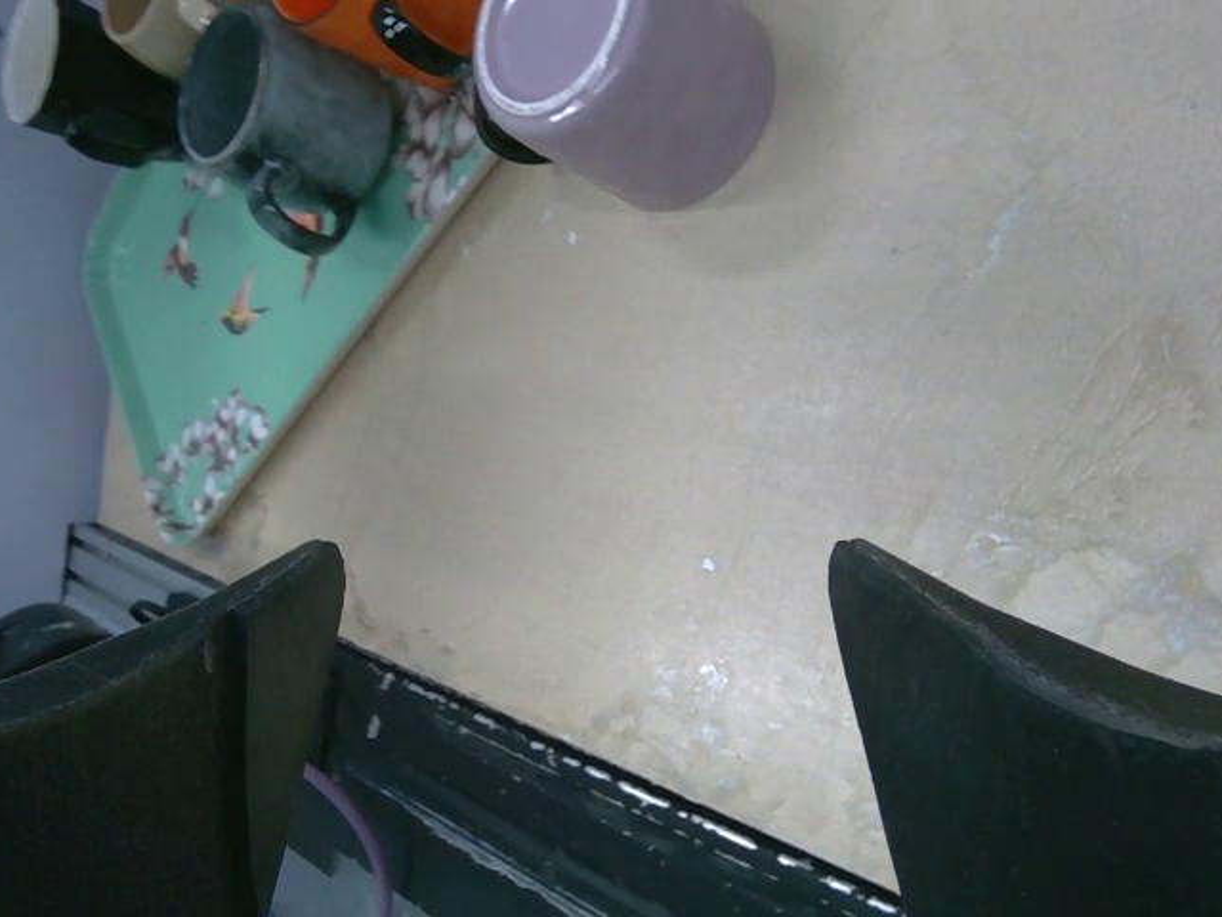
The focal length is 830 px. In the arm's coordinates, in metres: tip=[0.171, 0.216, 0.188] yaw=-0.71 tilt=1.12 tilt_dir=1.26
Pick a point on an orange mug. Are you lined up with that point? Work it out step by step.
Orange mug: pixel (428, 58)
Where the gripper would land if it went straight down: (908, 547)
Offset right in the picture ≈ -0.177 m
Offset up in the picture ≈ 0.214 m
Picture right, in the arm's axes = (cos(yaw), sin(yaw)) = (cos(-0.71), sin(-0.71)) = (0.758, -0.652)
Picture up, in the arm's axes = (-sin(yaw), cos(yaw)) = (0.652, 0.758)
Move = offset right * picture right + offset up * picture up = -0.177 * (0.758, -0.652) + 0.214 * (0.652, 0.758) = (0.005, 0.278) m
New position = tip + move = (0.171, 0.216) + (0.005, 0.278) = (0.176, 0.494) m
Distance to move = sqrt(0.005^2 + 0.278^2) = 0.278 m
Lined up (within 0.02 m)? 0.278 >= 0.02, so no
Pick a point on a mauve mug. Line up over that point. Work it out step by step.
Mauve mug: pixel (627, 85)
Where the gripper would land if it went straight down: (908, 547)
Offset right in the picture ≈ -0.062 m
Offset up in the picture ≈ 0.155 m
Picture right, in the arm's axes = (cos(yaw), sin(yaw)) = (cos(-0.71), sin(-0.71)) = (0.758, -0.652)
Picture up, in the arm's axes = (-sin(yaw), cos(yaw)) = (0.652, 0.758)
Move = offset right * picture right + offset up * picture up = -0.062 * (0.758, -0.652) + 0.155 * (0.652, 0.758) = (0.054, 0.158) m
New position = tip + move = (0.171, 0.216) + (0.054, 0.158) = (0.225, 0.374) m
Distance to move = sqrt(0.054^2 + 0.158^2) = 0.167 m
Lined up to begin with (within 0.02 m)? 0.167 >= 0.02, so no
